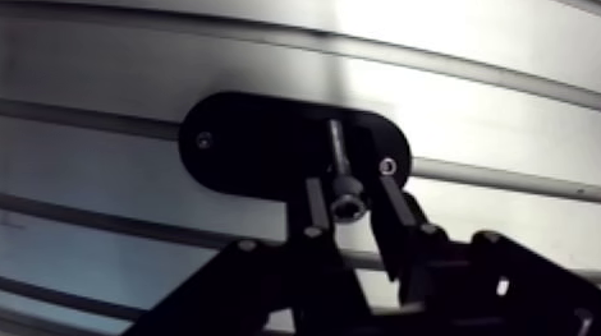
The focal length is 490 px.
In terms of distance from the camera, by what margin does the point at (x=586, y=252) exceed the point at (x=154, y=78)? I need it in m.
0.035 m
